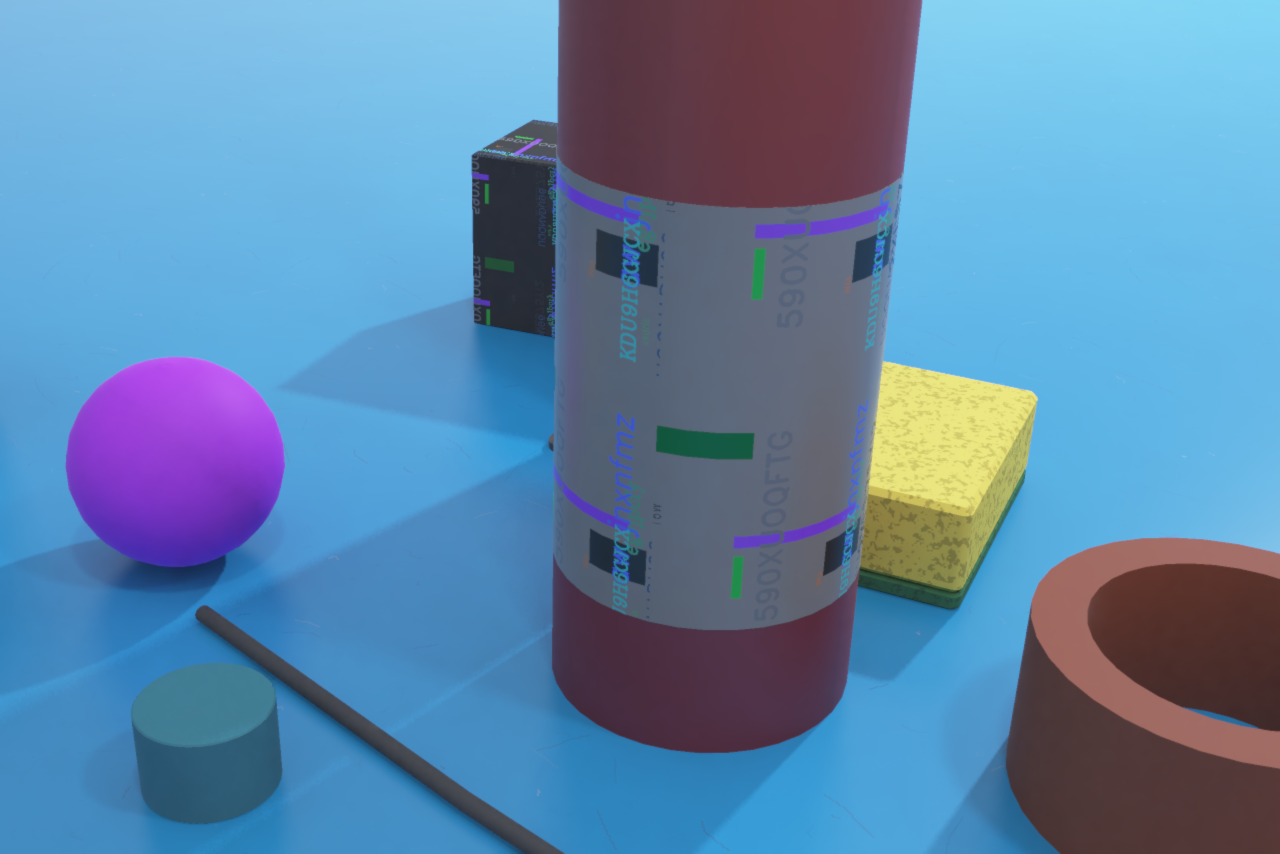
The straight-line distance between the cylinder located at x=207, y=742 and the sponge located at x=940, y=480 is 9.4 inches.
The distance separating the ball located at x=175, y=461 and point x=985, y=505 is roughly 9.9 inches.
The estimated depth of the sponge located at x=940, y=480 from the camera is 19.4 inches.
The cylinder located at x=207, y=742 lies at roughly 15.0 inches from the camera.
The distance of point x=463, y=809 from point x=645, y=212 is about 6.2 inches.
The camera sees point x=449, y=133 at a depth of 38.2 inches.
